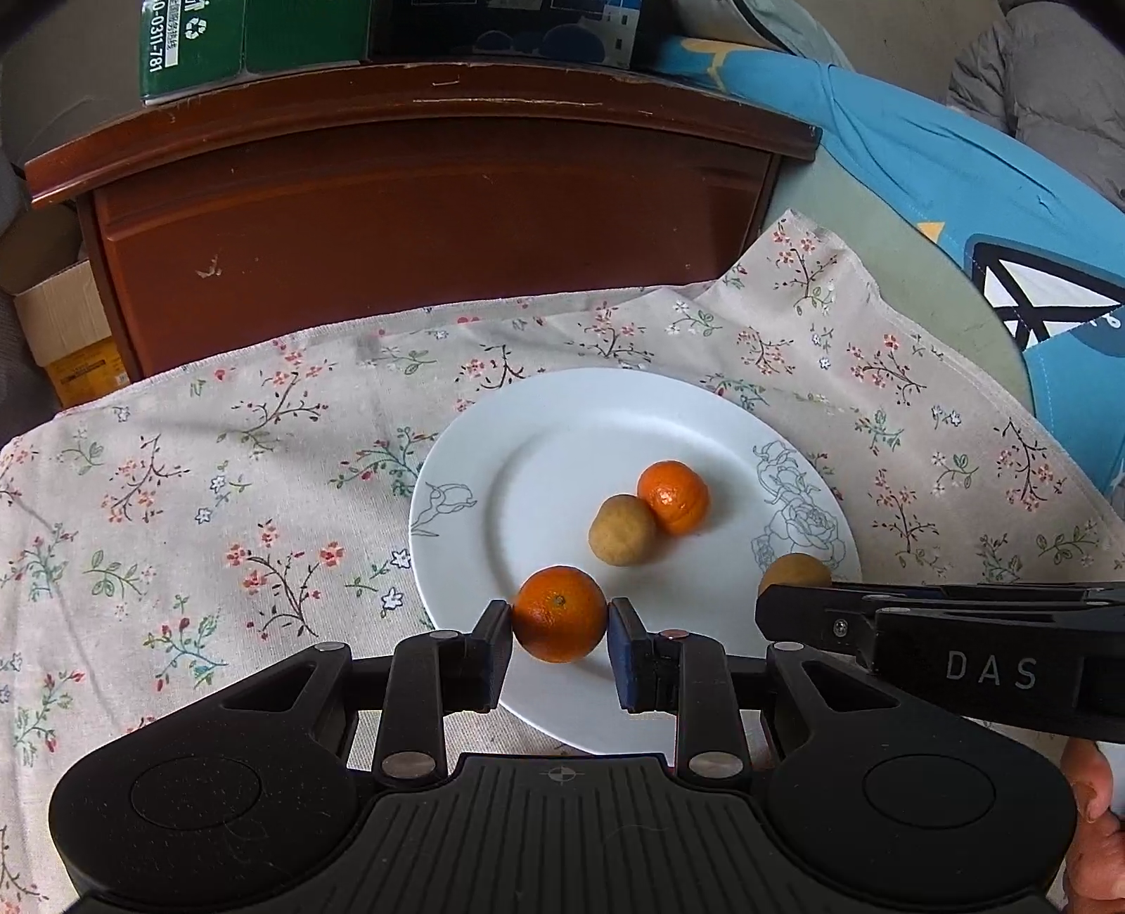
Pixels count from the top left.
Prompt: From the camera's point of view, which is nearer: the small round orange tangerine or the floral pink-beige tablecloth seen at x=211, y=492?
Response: The small round orange tangerine.

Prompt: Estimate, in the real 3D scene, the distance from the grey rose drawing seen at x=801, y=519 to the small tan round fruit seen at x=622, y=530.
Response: 0.101 m.

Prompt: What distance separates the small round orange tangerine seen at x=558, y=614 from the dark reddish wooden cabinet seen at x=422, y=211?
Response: 0.228 m.

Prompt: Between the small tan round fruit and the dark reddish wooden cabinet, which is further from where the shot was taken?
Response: The dark reddish wooden cabinet.

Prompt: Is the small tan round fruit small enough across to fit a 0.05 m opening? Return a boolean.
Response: True

